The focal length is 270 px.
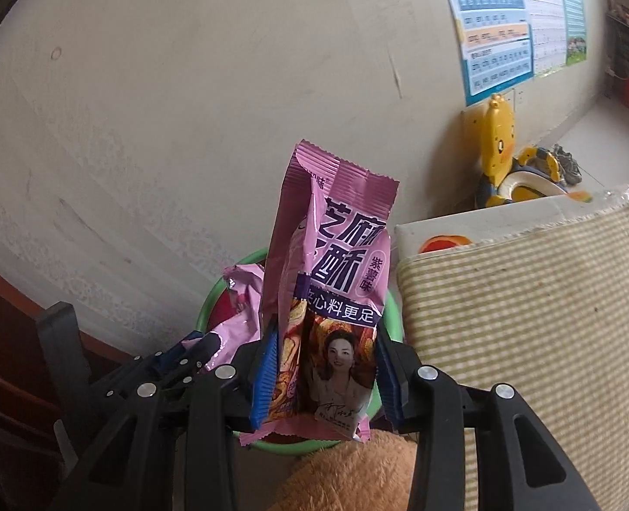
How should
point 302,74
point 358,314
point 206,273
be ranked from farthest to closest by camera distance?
1. point 206,273
2. point 302,74
3. point 358,314

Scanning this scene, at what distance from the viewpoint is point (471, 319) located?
22.5 cm

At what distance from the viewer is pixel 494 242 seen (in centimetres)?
25.6

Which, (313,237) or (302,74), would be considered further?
(302,74)

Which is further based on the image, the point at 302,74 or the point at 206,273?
the point at 206,273

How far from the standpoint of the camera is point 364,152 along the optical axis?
487mm

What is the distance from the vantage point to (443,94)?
0.453 metres

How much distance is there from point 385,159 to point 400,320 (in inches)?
15.45

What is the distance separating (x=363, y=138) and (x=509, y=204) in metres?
0.293

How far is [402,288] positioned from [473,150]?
1.899 ft

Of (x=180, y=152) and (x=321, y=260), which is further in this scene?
(x=180, y=152)

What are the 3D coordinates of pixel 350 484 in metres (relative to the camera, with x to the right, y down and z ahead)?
(0.024, 0.162, 0.135)

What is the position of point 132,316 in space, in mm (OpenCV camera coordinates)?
(-425, 140, 503)

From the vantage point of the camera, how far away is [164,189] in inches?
14.58

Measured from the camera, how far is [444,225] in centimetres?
29.6

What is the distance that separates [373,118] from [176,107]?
13.39 inches

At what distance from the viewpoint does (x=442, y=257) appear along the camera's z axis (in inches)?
10.79

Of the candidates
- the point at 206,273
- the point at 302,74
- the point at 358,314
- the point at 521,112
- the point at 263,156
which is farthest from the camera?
the point at 521,112

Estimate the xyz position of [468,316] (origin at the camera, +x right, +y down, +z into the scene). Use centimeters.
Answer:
(15.2, 6.0, 22.9)

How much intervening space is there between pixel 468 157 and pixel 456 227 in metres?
0.479

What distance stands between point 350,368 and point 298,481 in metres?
0.155

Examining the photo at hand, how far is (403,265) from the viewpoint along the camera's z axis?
290 millimetres

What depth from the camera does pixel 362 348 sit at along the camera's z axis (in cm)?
9.6
